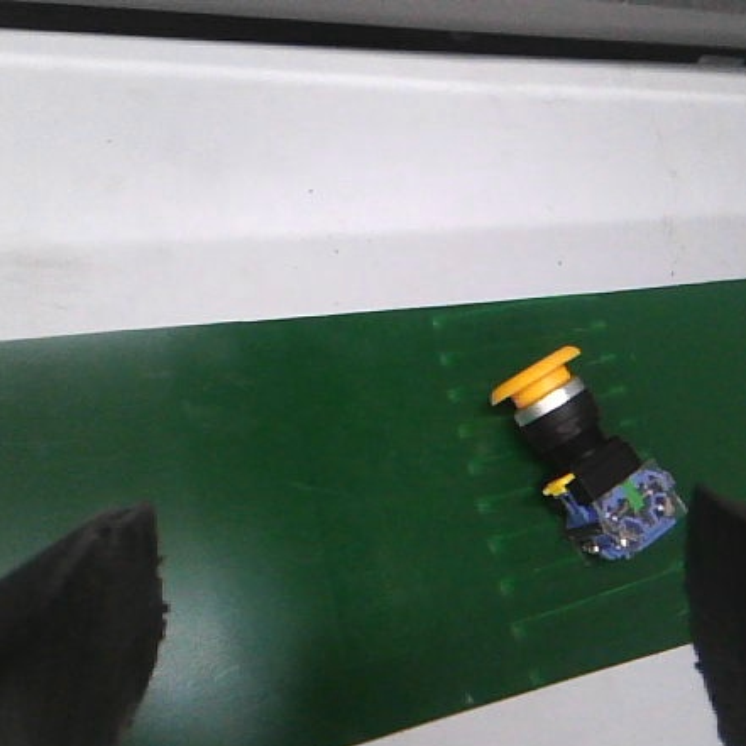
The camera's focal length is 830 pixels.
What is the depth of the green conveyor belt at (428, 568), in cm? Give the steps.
Real size ≈ 14.7 cm
Opposite edges: (407, 311), (441, 716)
Size in the image = sqrt((441 - 407)^2 + (716 - 311)^2) = 406 px
Distance from the camera = focal length * real size / size in the image = 830 * 14.7 / 406 = 30.1 cm
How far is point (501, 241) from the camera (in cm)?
44.1
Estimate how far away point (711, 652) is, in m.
0.105
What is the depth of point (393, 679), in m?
0.274
